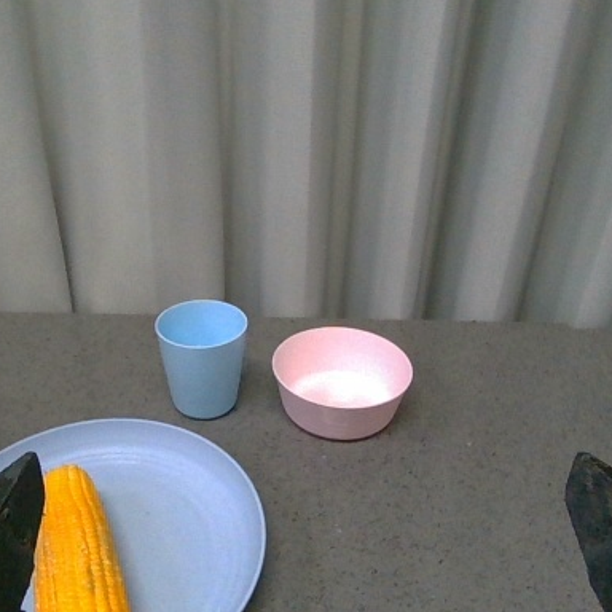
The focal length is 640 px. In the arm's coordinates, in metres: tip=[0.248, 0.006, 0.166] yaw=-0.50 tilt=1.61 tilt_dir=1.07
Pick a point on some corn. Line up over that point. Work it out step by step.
Corn: pixel (83, 609)
Where the gripper would land: below the picture
Error right in the picture ≈ -0.098 m
Error up in the picture ≈ 0.149 m
Picture right, in the arm's axes = (cos(yaw), sin(yaw)) = (cos(-0.50), sin(-0.50)) = (0.878, -0.479)
Picture up, in the arm's axes = (-sin(yaw), cos(yaw)) = (0.479, 0.878)
Move = error right * picture right + error up * picture up = -0.098 * (0.878, -0.479) + 0.149 * (0.479, 0.878) = (-0.015, 0.178) m
Target = tip + move = (0.248, 0.006) + (-0.015, 0.178) = (0.233, 0.184) m
Length of the move = sqrt((-0.015)^2 + 0.178^2) = 0.179 m
Lined up already (within 0.02 m)? 0.179 >= 0.02, so no
